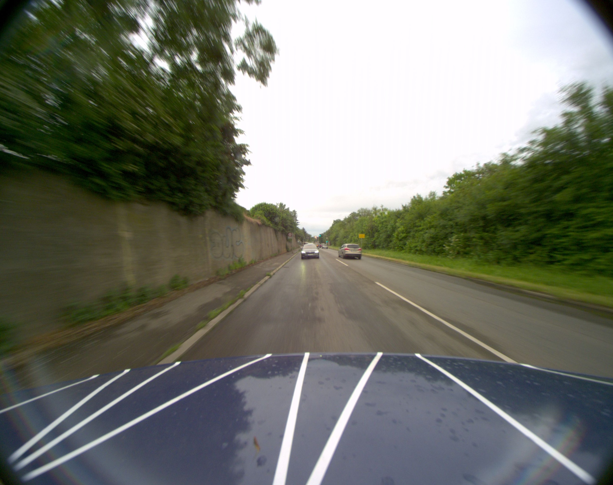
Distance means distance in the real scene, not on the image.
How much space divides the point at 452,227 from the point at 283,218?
21644 mm

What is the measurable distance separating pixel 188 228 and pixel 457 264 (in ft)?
52.7

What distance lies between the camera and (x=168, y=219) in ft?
21.5

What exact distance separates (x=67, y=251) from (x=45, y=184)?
3.66 ft

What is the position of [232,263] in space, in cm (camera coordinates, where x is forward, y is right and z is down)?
(1143, -398, 98)

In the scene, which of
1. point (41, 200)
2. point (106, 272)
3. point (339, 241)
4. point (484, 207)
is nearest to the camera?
point (41, 200)

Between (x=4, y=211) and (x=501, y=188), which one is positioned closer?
(x=4, y=211)

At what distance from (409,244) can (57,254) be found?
23.9m

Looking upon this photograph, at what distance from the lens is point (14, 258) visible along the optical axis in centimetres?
305

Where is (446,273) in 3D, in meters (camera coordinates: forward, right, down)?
(11.07, 7.15, 1.47)

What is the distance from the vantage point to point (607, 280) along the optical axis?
7951 millimetres

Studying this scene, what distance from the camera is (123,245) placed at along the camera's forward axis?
4867 millimetres

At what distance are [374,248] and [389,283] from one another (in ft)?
91.5

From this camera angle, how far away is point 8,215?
3.04m

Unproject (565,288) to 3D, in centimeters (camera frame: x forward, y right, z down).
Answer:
(752, 901, 150)

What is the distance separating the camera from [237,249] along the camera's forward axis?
12.4m

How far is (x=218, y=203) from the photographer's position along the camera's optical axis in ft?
32.1

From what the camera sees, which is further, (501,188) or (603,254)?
(501,188)

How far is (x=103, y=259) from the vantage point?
14.3 ft

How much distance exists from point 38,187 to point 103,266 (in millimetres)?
1635

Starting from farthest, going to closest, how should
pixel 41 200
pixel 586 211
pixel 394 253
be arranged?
pixel 394 253, pixel 586 211, pixel 41 200

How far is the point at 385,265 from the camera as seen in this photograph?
51.2 ft

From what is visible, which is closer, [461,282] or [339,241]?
[461,282]
